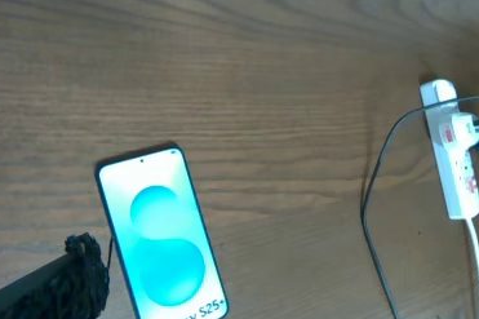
How far ahead, along the approach direction, is the phone near (143, 178) from the gripper fingers?
Approximately 22.6 cm.
am i left of the phone near (143, 178)
Nope.
